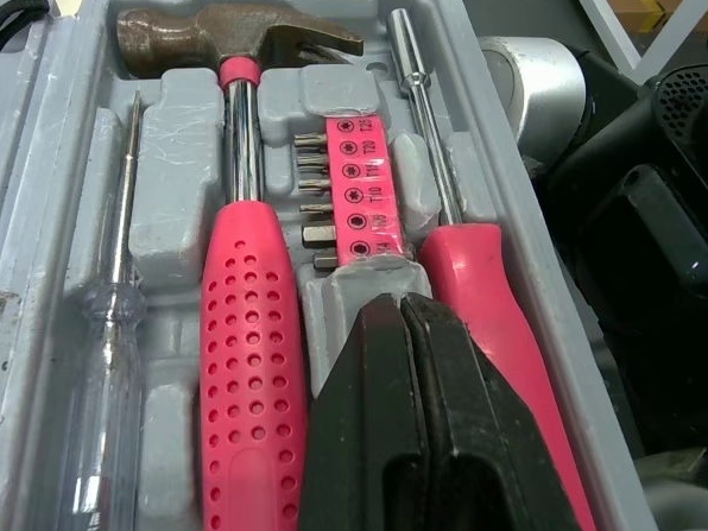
| depth to the pink bit strip | 118 mm |
| measured depth of the point at column 418, row 20 | 157 mm |
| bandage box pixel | not found |
| the hammer at column 245, row 332 distance from lens | 97 mm |
